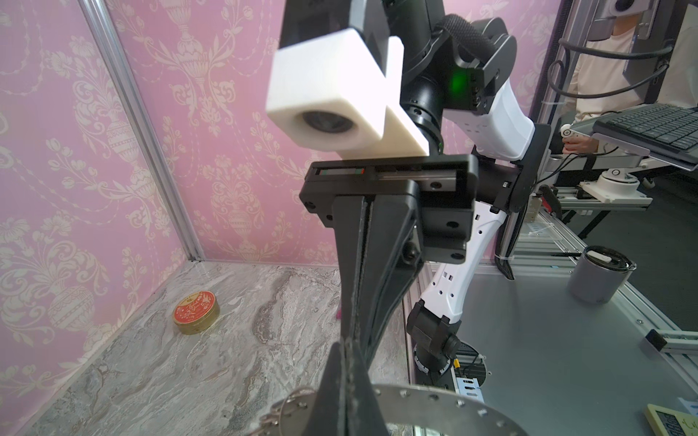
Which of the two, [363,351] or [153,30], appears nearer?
[363,351]

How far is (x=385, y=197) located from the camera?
129 millimetres

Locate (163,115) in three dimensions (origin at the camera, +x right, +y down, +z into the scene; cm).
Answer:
(-50.2, -25.3, 67.4)

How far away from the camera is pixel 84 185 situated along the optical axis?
22.12 inches

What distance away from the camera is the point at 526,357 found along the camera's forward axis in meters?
0.506

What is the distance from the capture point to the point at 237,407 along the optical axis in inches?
18.28

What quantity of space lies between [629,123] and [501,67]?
0.464 m

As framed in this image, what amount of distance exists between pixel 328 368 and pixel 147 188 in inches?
34.07

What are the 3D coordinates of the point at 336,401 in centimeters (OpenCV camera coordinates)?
(-0.2, 4.7, 6.5)

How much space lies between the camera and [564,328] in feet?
1.809

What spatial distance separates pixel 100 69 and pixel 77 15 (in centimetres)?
9.9

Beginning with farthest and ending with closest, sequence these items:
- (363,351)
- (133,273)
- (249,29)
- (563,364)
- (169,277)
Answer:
(169,277)
(133,273)
(249,29)
(563,364)
(363,351)

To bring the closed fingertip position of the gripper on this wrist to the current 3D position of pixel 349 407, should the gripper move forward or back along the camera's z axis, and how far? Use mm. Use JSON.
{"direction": "back", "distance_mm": 30}

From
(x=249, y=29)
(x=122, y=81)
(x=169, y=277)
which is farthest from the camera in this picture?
(x=169, y=277)

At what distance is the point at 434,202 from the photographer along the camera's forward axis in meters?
0.147

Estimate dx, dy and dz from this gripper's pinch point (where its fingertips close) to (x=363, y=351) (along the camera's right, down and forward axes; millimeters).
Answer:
(9, 8, 17)

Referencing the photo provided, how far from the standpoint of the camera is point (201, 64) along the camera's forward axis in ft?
1.974

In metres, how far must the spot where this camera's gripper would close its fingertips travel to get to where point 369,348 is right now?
0.030

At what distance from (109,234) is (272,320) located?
459 millimetres

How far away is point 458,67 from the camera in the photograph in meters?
0.189

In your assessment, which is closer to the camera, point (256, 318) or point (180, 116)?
point (256, 318)

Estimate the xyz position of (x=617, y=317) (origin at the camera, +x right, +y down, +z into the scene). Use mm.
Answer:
(627, 225, 566)

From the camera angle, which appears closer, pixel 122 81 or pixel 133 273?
pixel 122 81

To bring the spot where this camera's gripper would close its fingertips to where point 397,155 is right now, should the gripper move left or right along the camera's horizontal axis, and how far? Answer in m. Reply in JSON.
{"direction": "right", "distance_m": 0.031}

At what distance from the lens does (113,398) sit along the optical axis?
1.610ft

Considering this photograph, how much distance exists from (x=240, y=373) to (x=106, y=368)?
311 mm

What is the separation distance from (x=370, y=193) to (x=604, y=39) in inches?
25.46
